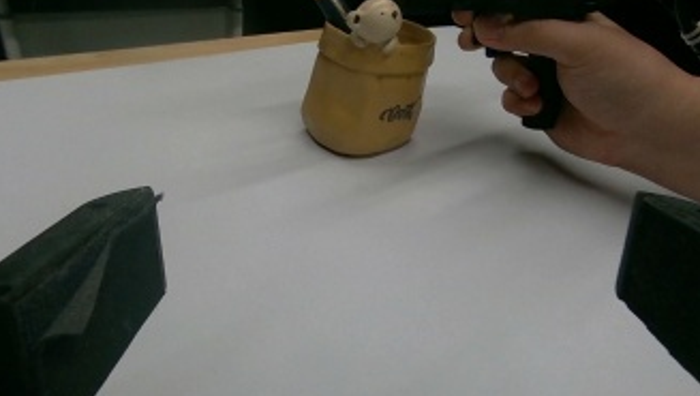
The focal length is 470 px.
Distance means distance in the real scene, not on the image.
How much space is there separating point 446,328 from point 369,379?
4.5cm

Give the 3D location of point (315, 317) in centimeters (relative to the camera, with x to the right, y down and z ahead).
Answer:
(-1.4, 5.0, 19.7)

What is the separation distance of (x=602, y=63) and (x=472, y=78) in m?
0.235

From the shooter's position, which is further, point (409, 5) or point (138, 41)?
point (138, 41)

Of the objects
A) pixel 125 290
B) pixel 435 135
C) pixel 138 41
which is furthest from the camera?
pixel 138 41

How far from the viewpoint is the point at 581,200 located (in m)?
0.315

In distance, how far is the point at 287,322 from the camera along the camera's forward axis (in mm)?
194

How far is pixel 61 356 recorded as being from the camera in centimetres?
5.8

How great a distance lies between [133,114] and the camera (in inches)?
12.53

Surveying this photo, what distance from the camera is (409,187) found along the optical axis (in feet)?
0.969

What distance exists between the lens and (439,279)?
0.752 ft

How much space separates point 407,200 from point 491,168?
85mm

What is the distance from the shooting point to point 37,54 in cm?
140.9

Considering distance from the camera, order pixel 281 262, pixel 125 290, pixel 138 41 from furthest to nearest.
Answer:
pixel 138 41 → pixel 281 262 → pixel 125 290

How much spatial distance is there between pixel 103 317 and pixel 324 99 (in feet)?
0.816

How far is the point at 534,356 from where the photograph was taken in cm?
19.9

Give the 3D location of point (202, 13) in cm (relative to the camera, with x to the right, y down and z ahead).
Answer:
(-52.0, -64.8, 160.3)

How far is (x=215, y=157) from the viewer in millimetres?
289

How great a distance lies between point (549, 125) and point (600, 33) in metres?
0.069

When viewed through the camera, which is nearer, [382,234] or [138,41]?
[382,234]

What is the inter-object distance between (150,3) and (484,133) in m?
1.492

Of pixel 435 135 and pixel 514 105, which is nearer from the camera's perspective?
pixel 514 105

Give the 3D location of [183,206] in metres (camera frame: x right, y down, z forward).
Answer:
(-0.088, 0.004, 0.245)
